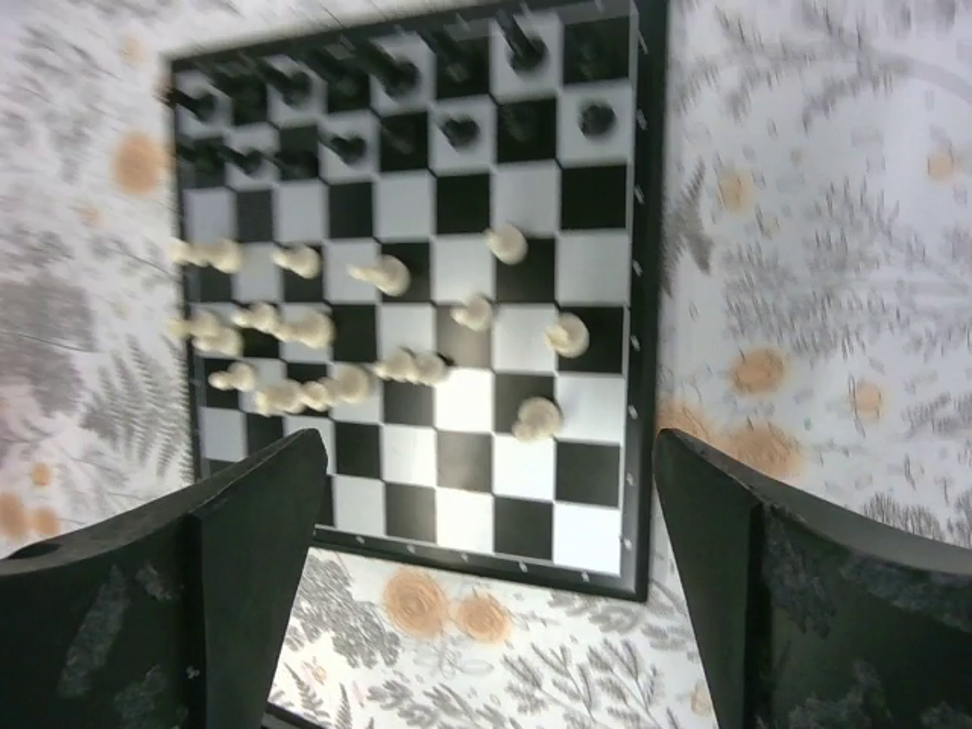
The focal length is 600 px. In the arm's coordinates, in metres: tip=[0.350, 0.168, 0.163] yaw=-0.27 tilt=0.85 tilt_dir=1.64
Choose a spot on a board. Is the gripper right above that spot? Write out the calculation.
Board: at (430, 485)
Going straight down, the gripper lands at: (593, 390)
Error right in the picture ≈ -0.086 m
Error up in the picture ≈ -0.053 m
Picture right, in the arm's axes = (cos(yaw), sin(yaw)) = (cos(-0.27), sin(-0.27)) = (0.964, -0.267)
Picture up, in the arm's axes = (-sin(yaw), cos(yaw)) = (0.267, 0.964)
Move = error right × picture right + error up × picture up = -0.086 × (0.964, -0.267) + (-0.053) × (0.267, 0.964) = (-0.097, -0.028) m
Target = tip + move = (0.350, 0.168) + (-0.097, -0.028) = (0.253, 0.140) m
Distance to move = √((-0.097)² + (-0.028)²) = 0.101 m
Lined up (within 0.02 m)? 0.101 ≥ 0.02, so no
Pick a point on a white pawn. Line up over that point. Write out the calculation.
White pawn: at (508, 243)
Going straight down, the gripper lands at: (593, 390)
Error right in the picture ≈ -0.039 m
Error up in the picture ≈ 0.068 m
Picture right, in the arm's axes = (cos(yaw), sin(yaw)) = (cos(-0.27), sin(-0.27)) = (0.964, -0.267)
Picture up, in the arm's axes = (-sin(yaw), cos(yaw)) = (0.267, 0.964)
Move = error right × picture right + error up × picture up = -0.039 × (0.964, -0.267) + 0.068 × (0.267, 0.964) = (-0.019, 0.076) m
Target = tip + move = (0.350, 0.168) + (-0.019, 0.076) = (0.331, 0.244) m
Distance to move = √((-0.019)² + 0.076²) = 0.078 m
Already lined up (within 0.02 m)? 0.078 ≥ 0.02, so no
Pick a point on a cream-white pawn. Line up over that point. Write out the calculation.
Cream-white pawn: at (298, 258)
Going straight down, the gripper lands at: (593, 390)
Error right in the picture ≈ -0.155 m
Error up in the picture ≈ 0.067 m
Picture right, in the arm's axes = (cos(yaw), sin(yaw)) = (cos(-0.27), sin(-0.27)) = (0.964, -0.267)
Picture up, in the arm's axes = (-sin(yaw), cos(yaw)) = (0.267, 0.964)
Move = error right × picture right + error up × picture up = -0.155 × (0.964, -0.267) + 0.067 × (0.267, 0.964) = (-0.132, 0.106) m
Target = tip + move = (0.350, 0.168) + (-0.132, 0.106) = (0.218, 0.274) m
Distance to move = √((-0.132)² + 0.106²) = 0.169 m
Already lined up (within 0.02 m)? 0.169 ≥ 0.02, so no
